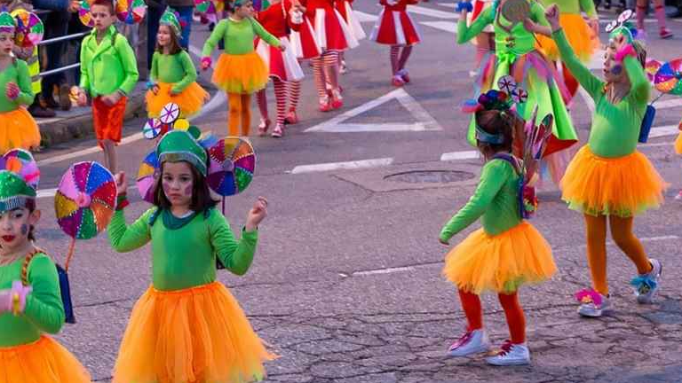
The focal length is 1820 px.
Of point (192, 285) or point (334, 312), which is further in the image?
point (334, 312)

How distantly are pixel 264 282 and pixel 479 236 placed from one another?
7.21 feet

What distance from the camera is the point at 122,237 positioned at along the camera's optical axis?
7.35 metres

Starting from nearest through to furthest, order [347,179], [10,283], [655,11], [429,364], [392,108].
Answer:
[10,283]
[429,364]
[347,179]
[392,108]
[655,11]

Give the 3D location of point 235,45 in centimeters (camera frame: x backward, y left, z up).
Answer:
(-1643, 95, 132)

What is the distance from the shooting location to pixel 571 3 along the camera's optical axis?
15.9 meters

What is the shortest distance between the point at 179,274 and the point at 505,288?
2.28 metres

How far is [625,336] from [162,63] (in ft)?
19.8

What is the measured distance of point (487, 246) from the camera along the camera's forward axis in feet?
29.8

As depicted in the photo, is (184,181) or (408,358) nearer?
(184,181)

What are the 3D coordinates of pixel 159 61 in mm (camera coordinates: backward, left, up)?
(-14703, 1471, 1056)

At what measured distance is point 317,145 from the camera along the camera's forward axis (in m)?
17.0

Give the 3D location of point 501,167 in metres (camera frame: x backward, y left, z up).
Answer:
(-9.13, -0.79, 0.12)

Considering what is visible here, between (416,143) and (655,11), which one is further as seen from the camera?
(655,11)

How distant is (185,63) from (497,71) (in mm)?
2568

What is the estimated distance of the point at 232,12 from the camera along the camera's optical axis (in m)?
16.6

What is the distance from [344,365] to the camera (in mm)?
9100

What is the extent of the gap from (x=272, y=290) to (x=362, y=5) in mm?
22364

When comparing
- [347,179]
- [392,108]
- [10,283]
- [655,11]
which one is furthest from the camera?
[655,11]

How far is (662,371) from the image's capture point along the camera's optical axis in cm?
898

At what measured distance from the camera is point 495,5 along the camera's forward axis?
551 inches

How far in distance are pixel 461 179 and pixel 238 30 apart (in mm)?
2905

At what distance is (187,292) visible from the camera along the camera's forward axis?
284 inches
